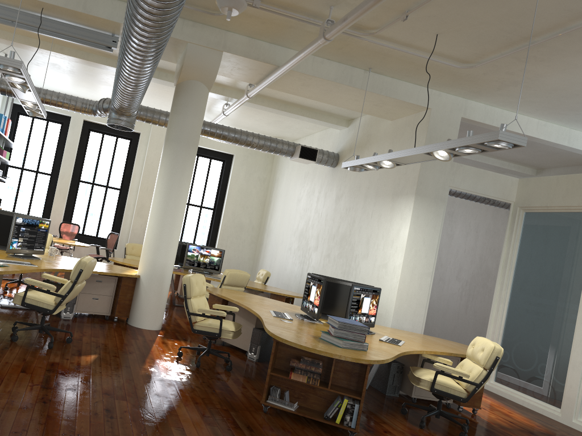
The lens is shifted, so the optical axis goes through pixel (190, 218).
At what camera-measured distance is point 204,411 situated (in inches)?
173

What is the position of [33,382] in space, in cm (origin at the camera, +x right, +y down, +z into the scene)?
(-132, 139, 424)

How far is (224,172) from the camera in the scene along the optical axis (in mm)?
14549

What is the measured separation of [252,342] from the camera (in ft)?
22.2

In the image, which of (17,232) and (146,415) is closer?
(146,415)

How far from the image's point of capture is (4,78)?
6.06 metres

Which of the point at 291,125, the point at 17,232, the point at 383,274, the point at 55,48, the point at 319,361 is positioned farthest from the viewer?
the point at 291,125

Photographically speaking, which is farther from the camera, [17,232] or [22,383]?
[17,232]

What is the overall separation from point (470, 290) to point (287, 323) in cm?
927

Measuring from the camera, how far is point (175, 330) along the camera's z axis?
7640mm

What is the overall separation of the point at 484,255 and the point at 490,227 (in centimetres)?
70

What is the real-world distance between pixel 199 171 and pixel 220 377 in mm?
17374

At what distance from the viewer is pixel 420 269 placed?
25.7ft

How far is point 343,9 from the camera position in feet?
19.5

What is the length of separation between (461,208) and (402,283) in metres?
7.02

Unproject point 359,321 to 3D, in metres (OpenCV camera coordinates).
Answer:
(2.01, 1.23, 6.00)

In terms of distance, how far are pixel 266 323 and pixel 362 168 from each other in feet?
10.5

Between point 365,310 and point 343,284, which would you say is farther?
point 343,284

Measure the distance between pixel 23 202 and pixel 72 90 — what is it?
7656 millimetres

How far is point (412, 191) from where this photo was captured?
7.87 meters

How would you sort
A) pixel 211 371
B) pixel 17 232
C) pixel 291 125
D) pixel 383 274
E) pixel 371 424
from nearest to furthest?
pixel 371 424
pixel 211 371
pixel 17 232
pixel 383 274
pixel 291 125

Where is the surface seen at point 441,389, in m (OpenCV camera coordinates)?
(2.56, 1.74, 5.13)

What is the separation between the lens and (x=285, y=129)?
12.3 m
